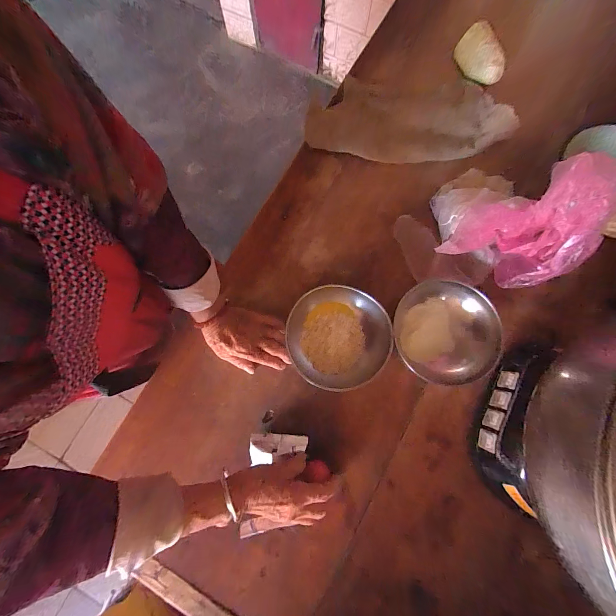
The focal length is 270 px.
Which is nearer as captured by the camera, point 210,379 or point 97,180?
point 97,180

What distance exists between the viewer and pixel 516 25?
680 mm

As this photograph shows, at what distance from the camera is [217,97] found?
4.698 feet

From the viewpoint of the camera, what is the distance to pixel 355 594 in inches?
14.91

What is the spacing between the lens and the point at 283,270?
494 mm

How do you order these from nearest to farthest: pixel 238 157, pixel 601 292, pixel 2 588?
pixel 2 588
pixel 601 292
pixel 238 157

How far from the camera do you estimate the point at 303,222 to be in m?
0.516

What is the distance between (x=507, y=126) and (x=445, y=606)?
29.61 inches

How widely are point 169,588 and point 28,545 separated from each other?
10.92 inches

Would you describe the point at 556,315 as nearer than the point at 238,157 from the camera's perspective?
Yes

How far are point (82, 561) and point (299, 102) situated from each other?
1748 mm

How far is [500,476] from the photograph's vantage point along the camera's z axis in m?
0.386

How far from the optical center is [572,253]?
0.999 ft

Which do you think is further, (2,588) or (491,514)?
(491,514)

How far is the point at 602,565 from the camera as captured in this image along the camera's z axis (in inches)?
8.73

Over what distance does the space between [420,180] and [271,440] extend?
1.757 feet

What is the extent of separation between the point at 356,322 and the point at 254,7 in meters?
1.625

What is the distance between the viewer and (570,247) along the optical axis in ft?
0.986

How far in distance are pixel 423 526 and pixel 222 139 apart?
1.640m

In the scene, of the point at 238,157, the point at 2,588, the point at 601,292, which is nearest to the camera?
the point at 2,588

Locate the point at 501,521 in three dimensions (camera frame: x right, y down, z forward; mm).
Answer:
(273, 302, 387)

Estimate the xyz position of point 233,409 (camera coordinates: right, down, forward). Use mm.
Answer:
(-118, 161, 437)

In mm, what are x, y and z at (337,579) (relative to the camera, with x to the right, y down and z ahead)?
(41, 379, 383)
